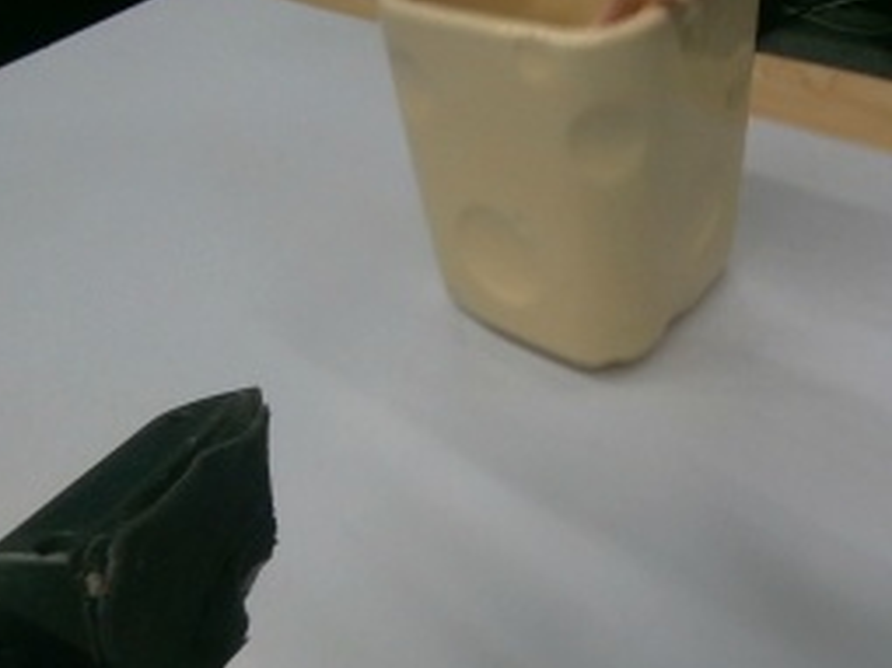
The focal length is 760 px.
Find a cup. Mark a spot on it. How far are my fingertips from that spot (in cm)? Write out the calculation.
Where the fingertips would meet: pixel (576, 431), depth ≈ 11.2 cm
Cup: pixel (575, 117), depth ≈ 17.3 cm
Forward = object depth - fingertip depth = 17.3 - 11.2 = 6.1 cm
Right of the fingertips ≈ 0.5 cm
Down from the fingertips ≈ -6.8 cm
Distance = √(forward² + right² + down²) = √(6.1² + 0.5² + (-6.8)²) = 9.1 cm
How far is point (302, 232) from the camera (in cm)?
31.7
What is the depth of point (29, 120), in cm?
41.9
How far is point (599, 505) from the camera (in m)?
0.210
